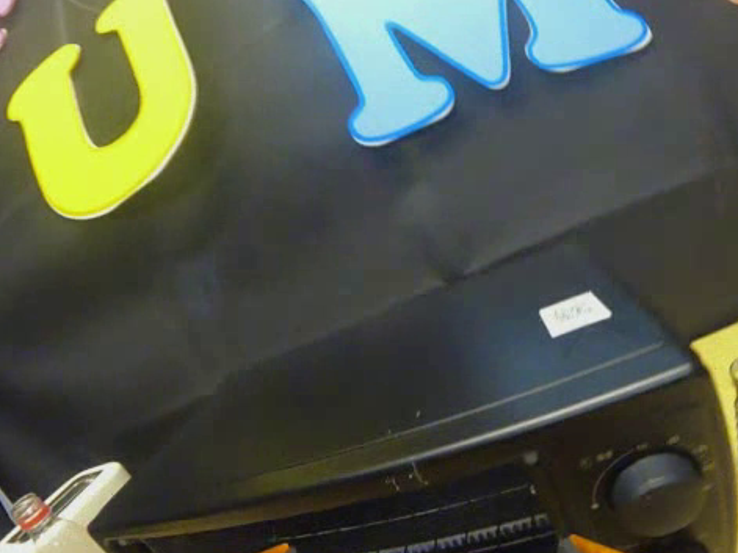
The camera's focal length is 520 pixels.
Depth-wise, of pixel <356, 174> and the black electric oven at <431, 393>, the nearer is the black electric oven at <431, 393>.
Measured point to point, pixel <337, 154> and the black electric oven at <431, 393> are 35.9 centimeters apart.
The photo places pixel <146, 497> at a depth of 24.0 centimeters.
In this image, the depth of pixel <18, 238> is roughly 60.7 centimeters.
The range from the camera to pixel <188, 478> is 24.3 centimeters.
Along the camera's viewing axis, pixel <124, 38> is 51.3 centimeters out.
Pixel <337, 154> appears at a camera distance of 50.4 centimeters.
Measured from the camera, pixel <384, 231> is 50.8 centimeters away.
